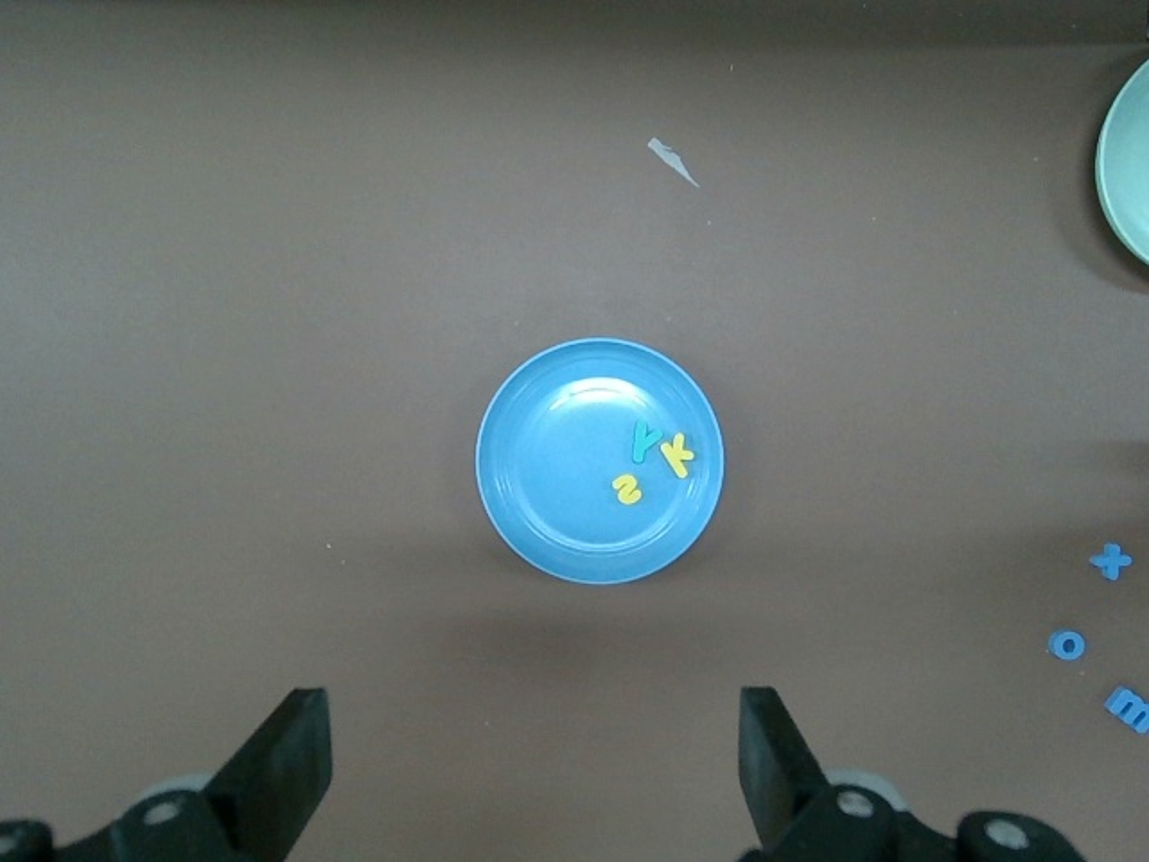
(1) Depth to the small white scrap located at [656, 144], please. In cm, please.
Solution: I'd estimate 56.8 cm.
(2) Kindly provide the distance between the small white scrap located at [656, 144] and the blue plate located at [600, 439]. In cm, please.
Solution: ~24.6 cm
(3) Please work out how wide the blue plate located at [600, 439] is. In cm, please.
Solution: Around 19.6 cm, I'd say.
